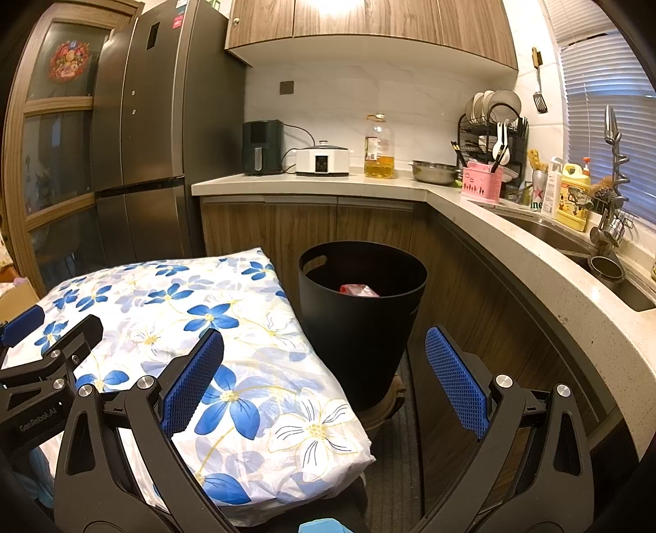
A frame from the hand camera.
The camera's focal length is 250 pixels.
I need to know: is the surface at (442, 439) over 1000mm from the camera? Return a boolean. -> False
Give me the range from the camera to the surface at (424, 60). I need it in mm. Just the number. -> 968
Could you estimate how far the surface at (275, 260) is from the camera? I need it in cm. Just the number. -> 105.2
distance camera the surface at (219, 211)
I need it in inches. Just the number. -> 39.4
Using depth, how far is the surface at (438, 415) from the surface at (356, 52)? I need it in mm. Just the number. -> 1649
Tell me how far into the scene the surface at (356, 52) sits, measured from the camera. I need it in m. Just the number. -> 1.002
